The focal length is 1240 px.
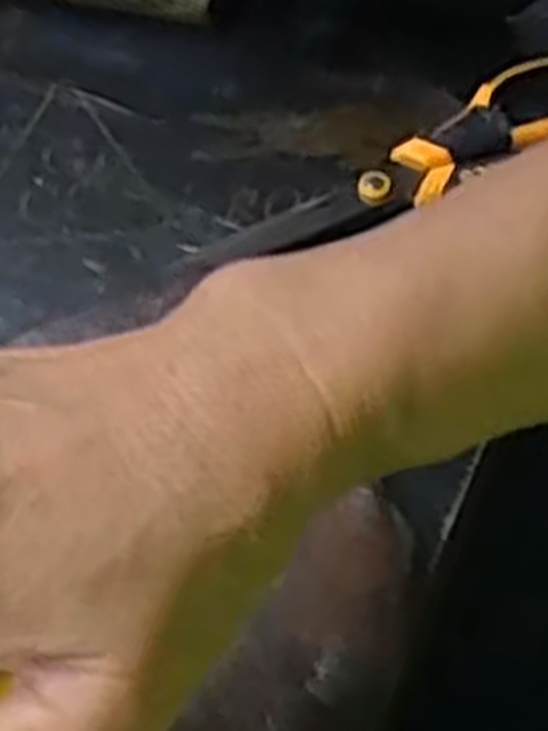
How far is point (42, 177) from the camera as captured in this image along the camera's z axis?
0.47 m

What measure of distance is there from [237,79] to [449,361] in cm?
27.2

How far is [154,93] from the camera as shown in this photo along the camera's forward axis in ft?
1.63

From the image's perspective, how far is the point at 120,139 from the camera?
486 mm

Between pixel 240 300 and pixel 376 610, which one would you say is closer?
pixel 240 300

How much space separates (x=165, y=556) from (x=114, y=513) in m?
0.01

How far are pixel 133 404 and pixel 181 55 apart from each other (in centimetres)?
30.3

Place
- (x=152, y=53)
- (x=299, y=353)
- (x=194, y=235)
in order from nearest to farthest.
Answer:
1. (x=299, y=353)
2. (x=194, y=235)
3. (x=152, y=53)

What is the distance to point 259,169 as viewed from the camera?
473mm

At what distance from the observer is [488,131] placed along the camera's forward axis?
18.54 inches

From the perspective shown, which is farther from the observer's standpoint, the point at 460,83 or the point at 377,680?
the point at 460,83

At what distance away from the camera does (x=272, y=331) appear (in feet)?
0.82

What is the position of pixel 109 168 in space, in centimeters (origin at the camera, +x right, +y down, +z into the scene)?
(-6.3, -7.5, 47.7)

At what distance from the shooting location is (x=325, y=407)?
24.2cm

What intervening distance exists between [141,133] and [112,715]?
314mm

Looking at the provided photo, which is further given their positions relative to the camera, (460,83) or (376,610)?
(460,83)

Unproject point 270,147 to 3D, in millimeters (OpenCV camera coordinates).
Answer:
(-1, -83, 479)

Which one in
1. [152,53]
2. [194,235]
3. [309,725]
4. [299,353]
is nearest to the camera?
[299,353]

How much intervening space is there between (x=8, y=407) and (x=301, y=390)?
0.06 meters

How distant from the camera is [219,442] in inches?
9.15

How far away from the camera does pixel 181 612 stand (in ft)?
0.72

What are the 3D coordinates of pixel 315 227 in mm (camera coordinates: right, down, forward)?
(15, -50, 451)

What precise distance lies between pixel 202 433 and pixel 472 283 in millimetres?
67
